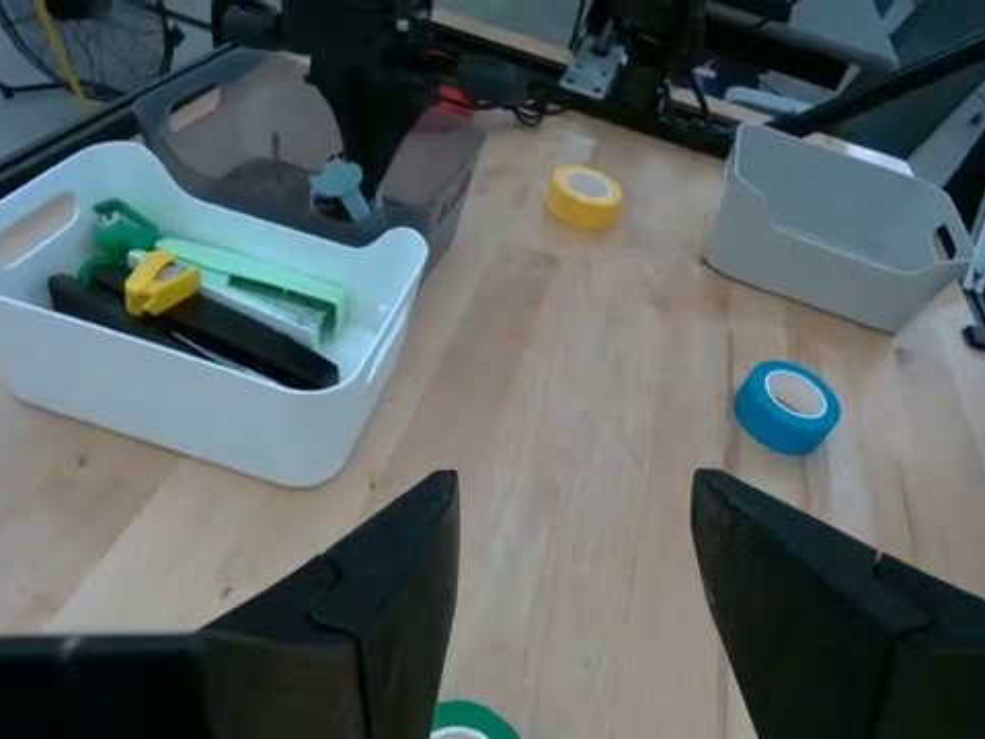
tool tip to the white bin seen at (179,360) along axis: 6.4 in
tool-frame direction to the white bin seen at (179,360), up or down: down
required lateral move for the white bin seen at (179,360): left
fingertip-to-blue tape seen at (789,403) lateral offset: right 6.6 in
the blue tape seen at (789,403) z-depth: 16.9 in
